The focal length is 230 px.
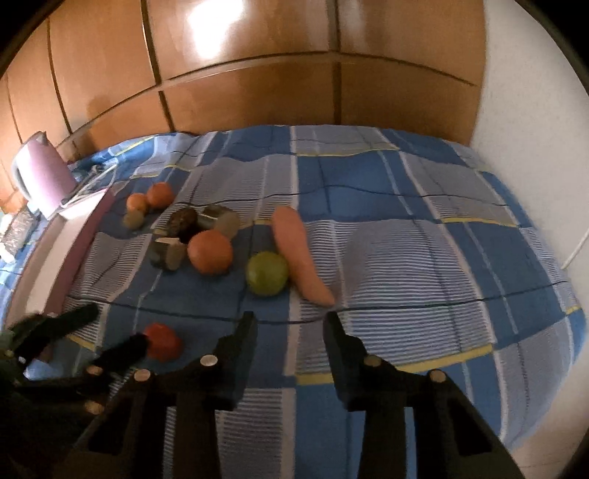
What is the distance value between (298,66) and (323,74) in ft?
0.175

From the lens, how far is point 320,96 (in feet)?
1.288

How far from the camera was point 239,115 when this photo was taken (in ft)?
1.404

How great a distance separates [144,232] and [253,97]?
0.365 m

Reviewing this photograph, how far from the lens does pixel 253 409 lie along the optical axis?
0.379 feet

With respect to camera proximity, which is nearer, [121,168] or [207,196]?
[207,196]

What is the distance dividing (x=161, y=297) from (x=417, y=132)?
59.7 centimetres

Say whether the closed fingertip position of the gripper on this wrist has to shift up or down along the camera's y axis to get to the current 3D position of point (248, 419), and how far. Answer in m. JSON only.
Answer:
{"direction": "down", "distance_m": 0.062}

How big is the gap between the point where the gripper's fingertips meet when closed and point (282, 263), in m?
0.049

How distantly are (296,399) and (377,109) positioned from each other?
1.764 feet

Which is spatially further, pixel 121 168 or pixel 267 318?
pixel 121 168

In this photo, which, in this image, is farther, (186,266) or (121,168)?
(121,168)

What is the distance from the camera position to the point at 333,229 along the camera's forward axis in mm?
218

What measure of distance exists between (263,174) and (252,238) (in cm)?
12.4

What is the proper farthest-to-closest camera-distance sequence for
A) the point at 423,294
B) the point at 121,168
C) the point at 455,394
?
the point at 121,168 > the point at 423,294 > the point at 455,394

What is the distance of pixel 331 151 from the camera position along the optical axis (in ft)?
1.084

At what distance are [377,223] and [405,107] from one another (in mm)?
389

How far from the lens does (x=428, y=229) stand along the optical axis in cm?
21.0

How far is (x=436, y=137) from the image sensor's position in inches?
16.64

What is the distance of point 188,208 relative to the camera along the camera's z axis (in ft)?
0.766

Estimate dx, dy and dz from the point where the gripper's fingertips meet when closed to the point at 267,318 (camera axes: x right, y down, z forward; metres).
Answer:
(-0.017, 0.008, 0.033)

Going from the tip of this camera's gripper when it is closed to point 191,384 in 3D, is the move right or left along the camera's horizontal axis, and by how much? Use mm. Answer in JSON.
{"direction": "left", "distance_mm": 35}

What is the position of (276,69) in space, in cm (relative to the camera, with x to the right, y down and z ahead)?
(-2.6, -38.5, 34.7)

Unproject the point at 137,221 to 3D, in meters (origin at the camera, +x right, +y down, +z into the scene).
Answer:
(-0.199, -0.047, 0.247)

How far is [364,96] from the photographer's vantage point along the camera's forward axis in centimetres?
38.1

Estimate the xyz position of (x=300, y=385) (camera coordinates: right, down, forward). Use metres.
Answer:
(0.007, 0.079, 0.124)

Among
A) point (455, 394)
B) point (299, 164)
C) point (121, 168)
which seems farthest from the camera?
point (121, 168)
